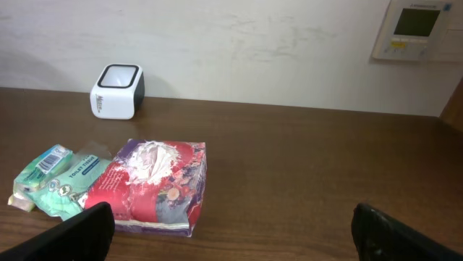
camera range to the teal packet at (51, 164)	29.9 cm
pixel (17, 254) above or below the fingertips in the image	below
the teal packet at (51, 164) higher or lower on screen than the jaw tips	higher
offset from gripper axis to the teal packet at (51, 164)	left by 23.1 cm, down by 9.4 cm
